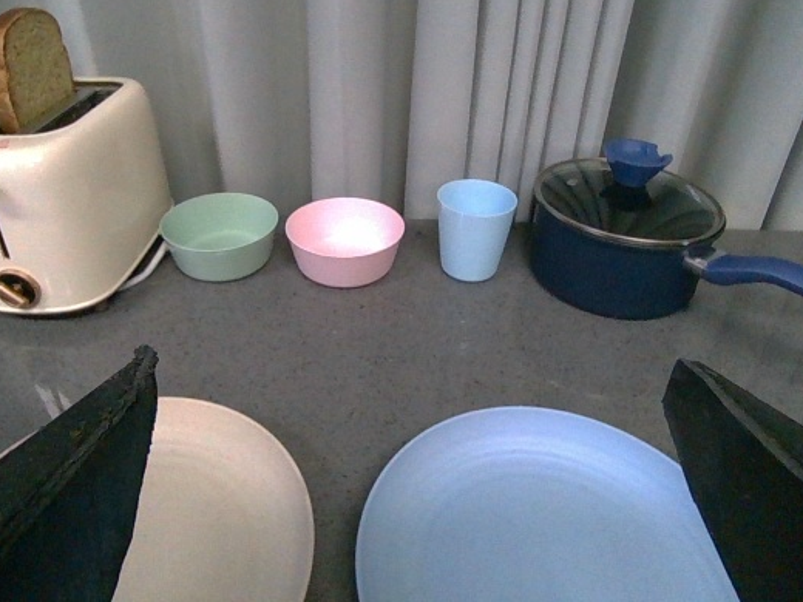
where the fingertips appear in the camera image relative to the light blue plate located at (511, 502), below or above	Above.
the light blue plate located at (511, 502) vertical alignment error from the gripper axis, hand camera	27 cm down.
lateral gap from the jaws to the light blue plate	9 cm right.
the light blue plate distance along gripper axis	18 cm.
